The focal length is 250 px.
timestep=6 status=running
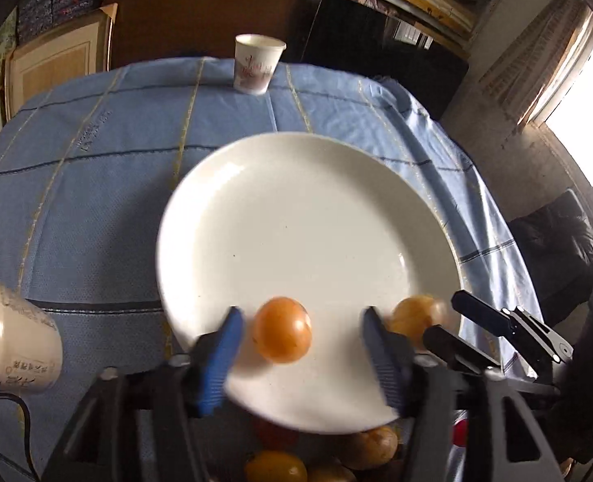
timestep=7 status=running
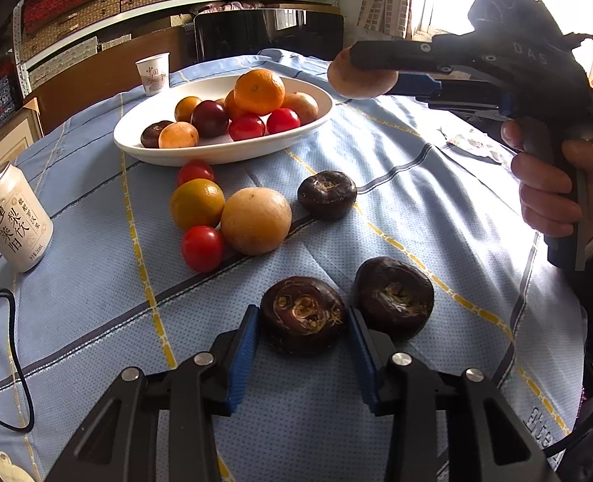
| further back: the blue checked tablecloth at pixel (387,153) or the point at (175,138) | the blue checked tablecloth at pixel (387,153) |
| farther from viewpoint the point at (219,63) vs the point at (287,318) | the point at (219,63) |
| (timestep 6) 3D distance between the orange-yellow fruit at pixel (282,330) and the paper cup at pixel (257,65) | 33.1 cm |
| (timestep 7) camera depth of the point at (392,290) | 11.5 cm |
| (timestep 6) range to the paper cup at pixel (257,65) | 28.1 cm |
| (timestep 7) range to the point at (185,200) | 14.3 cm |
